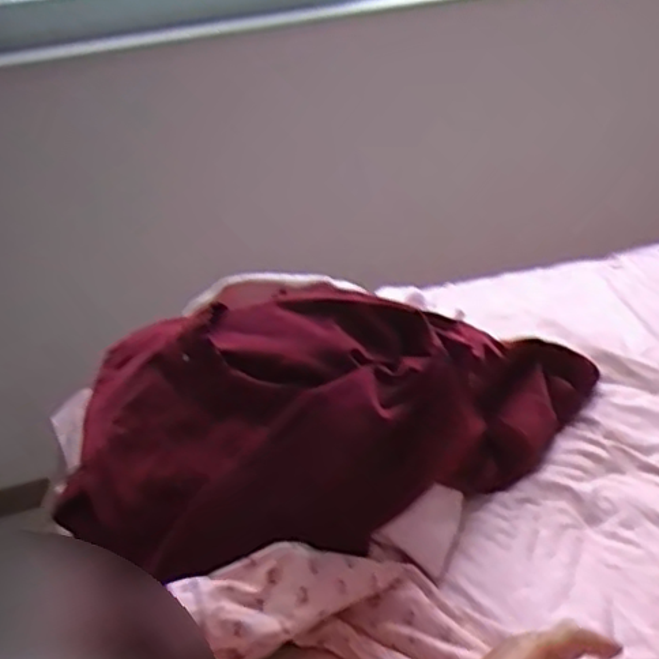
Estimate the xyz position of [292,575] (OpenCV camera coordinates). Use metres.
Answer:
(-0.030, 0.196, 0.638)

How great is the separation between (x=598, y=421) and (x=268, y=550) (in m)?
0.446

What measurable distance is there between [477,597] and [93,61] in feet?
3.650

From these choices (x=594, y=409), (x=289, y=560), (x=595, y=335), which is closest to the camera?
(x=289, y=560)

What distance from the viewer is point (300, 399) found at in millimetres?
726

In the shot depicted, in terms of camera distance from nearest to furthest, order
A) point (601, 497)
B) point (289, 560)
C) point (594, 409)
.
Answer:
point (289, 560), point (601, 497), point (594, 409)

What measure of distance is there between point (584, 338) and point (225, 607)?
0.637m

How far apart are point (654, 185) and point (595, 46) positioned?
442 mm

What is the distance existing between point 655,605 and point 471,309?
0.515m

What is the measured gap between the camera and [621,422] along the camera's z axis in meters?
0.902

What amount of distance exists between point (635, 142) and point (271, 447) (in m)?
1.696

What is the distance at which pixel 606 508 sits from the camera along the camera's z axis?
792 millimetres

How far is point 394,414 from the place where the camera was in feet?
2.395

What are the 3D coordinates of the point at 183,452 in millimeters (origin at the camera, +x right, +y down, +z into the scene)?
(-129, 109, 705)

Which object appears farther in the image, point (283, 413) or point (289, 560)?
point (283, 413)

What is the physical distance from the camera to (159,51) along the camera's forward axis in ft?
4.828

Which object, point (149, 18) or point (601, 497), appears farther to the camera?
point (149, 18)

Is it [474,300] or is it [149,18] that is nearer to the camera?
[474,300]

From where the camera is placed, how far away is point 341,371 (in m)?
0.740

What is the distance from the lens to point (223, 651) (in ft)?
2.035

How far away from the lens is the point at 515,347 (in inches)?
35.80

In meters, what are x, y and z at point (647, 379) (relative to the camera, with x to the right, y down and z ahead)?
(0.373, 0.058, 0.952)

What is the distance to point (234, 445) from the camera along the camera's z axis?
2.301 ft
